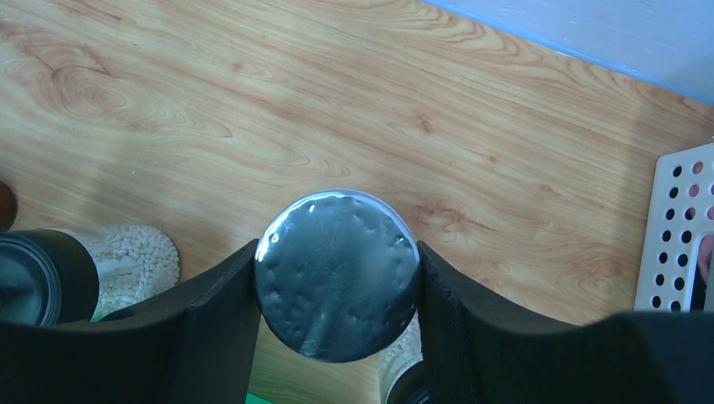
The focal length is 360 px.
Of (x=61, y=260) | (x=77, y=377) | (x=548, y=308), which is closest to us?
(x=77, y=377)

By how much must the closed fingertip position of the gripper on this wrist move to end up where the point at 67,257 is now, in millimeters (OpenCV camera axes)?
(-131, 8, 22)

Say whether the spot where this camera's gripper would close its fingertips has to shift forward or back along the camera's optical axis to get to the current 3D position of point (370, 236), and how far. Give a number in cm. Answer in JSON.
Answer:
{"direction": "back", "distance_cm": 3.1}

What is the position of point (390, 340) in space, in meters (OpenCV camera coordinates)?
(0.012, 0.046, 0.118)

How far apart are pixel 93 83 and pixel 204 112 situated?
0.092 metres

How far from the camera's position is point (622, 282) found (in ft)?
0.854

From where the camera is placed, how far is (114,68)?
0.918ft

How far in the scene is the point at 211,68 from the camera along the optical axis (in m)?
0.277

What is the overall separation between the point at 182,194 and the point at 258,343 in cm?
12.6

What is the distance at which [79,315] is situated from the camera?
17.0 centimetres

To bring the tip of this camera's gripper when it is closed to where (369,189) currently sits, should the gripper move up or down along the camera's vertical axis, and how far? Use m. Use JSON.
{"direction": "up", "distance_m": 0.027}

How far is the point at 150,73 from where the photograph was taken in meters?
0.279

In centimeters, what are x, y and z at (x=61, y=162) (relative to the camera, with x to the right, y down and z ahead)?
(-22.7, -2.9, 27.8)

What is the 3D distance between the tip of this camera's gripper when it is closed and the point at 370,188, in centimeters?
12.5

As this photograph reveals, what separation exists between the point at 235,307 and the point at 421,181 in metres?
0.188

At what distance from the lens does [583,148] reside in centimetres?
26.6

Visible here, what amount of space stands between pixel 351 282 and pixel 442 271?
0.097 feet

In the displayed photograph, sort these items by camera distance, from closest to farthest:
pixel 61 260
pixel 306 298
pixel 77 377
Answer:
pixel 77 377 < pixel 306 298 < pixel 61 260

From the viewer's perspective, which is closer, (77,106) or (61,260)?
(61,260)

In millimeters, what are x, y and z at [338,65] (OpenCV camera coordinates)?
(-12, -102, 274)

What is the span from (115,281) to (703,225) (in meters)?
0.336

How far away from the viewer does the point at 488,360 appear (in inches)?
2.40

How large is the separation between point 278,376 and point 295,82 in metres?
0.219

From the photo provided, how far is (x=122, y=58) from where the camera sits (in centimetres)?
28.0

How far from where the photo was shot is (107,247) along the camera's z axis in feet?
0.667

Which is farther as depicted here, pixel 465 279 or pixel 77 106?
pixel 77 106

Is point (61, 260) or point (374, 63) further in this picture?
point (374, 63)
